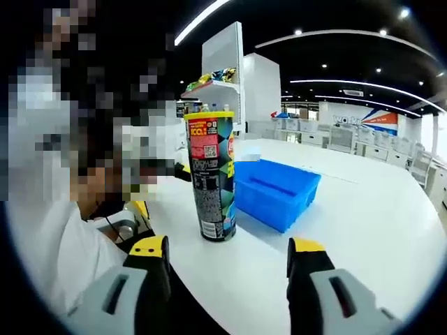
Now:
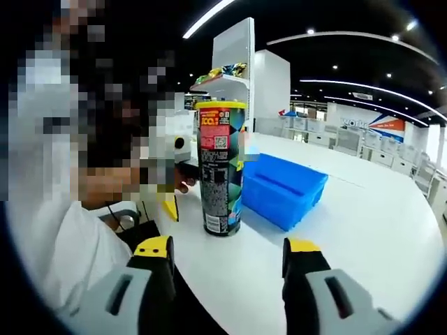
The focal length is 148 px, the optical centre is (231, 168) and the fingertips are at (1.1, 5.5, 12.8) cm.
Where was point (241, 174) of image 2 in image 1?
[232, 180]
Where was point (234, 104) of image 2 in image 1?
[222, 114]
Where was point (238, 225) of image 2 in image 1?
[234, 229]
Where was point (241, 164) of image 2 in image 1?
[231, 170]
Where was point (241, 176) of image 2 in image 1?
[232, 183]
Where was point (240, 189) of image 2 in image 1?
[233, 195]
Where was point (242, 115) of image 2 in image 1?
[229, 124]
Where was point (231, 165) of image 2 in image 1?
[222, 172]
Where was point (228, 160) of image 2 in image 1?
[218, 168]
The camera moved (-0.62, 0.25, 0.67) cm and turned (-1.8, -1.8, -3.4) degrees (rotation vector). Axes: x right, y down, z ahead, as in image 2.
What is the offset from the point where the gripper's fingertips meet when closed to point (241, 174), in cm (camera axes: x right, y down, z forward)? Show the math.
In image 1: (232, 180)
Lens distortion: small
With the camera's turn undone = (232, 180) rotated by (1.8, 1.8, 3.4) degrees = (236, 176)
Shift in x = 236 − 241 = -5 px, too small to triangulate
Depth ≈ 20.8 cm
Right of the camera = (x − centre x) × depth ÷ focal length = (241 − 231) × 20.8 ÷ 148 = 1.4 cm
Down from the camera = (y − centre y) × depth ÷ focal length = (174 − 168) × 20.8 ÷ 148 = 0.8 cm
From the fingertips = (right, down, depth) − fingertips = (1.4, 0.8, 20.8) − (1.1, 5.5, 12.8) = (0.3, -4.7, 8.0) cm
Between the fingers? no
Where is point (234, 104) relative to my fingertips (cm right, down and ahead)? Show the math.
In image 1: (222, 114)
Lens distortion: small
With the camera's turn undone = (222, 114) rotated by (1.8, 1.8, 3.4) degrees = (230, 108)
Shift in x = 230 − 234 = -4 px, too small to triangulate
Depth ≈ 16.2 cm
Right of the camera ≈ 0.4 cm
Down from the camera ≈ -7.4 cm
From the fingertips = (right, down, depth) − fingertips = (0.4, -7.4, 16.2) − (1.1, 5.5, 12.8) = (-0.7, -12.9, 3.4) cm
Between the fingers? no
